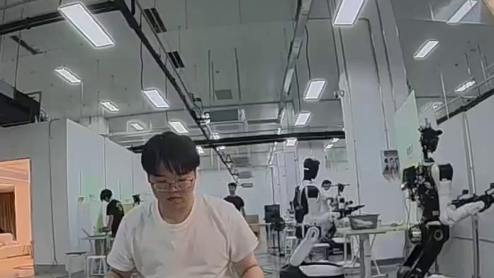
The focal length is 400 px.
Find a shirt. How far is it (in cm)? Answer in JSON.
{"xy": [183, 264], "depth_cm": 147.9}
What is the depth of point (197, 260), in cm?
148.2
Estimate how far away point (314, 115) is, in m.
7.557
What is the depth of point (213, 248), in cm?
149.5
